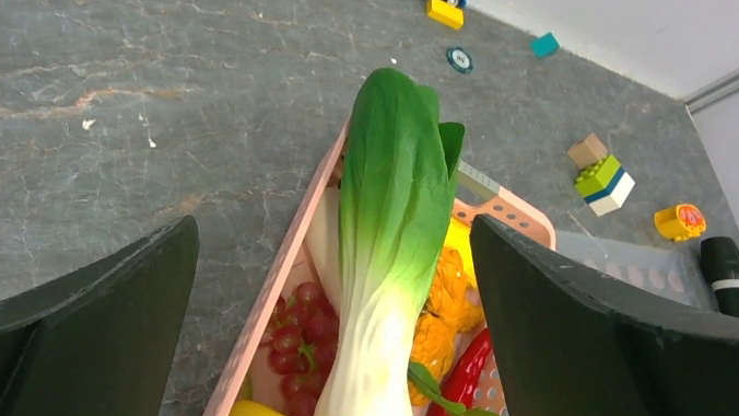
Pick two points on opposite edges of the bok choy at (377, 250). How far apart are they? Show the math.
Real span ≈ 6.1 cm
Edge pixels: (339, 246), (437, 258)
Span in the image = √((437 - 339)² + (258 - 246)²) = 99 px
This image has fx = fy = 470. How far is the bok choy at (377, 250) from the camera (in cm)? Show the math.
Depth = focal length × real span / span in the image = 470 × 6.1 / 99 = 29.0 cm
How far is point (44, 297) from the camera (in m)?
0.085
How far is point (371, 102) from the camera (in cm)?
31.1
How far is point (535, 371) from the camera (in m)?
0.101
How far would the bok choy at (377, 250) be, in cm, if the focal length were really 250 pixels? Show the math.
Depth = focal length × real span / span in the image = 250 × 6.1 / 99 = 15.4 cm
